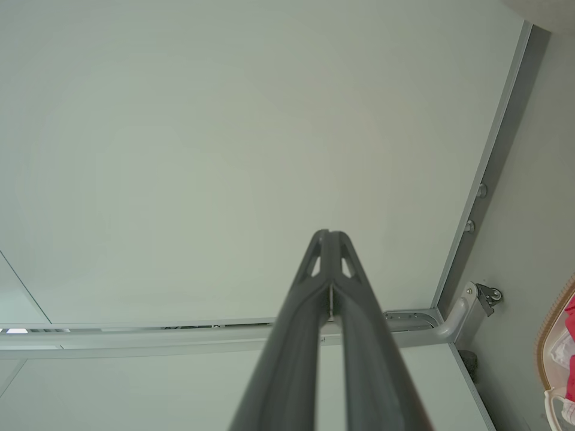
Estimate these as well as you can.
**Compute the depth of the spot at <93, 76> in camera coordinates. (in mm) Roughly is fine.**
about 567 millimetres

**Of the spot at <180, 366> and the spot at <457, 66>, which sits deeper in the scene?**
the spot at <180, 366>

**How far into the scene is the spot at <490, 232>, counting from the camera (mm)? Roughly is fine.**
about 708 millimetres

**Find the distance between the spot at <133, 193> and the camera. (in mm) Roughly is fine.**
about 691 millimetres

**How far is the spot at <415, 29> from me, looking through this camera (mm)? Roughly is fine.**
about 504 millimetres

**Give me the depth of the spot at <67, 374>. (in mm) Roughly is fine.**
about 753 millimetres

